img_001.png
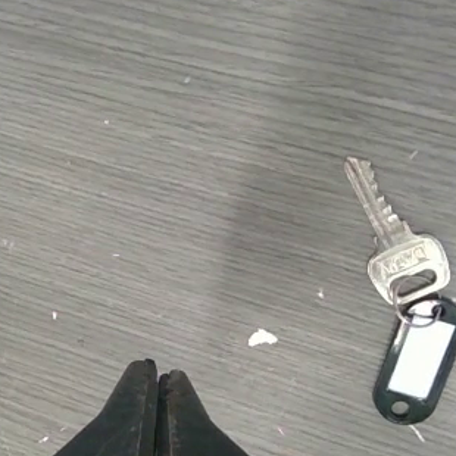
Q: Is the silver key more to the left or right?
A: Right
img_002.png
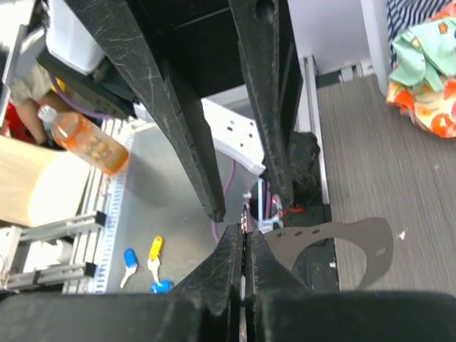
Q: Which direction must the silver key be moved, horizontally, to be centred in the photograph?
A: Right
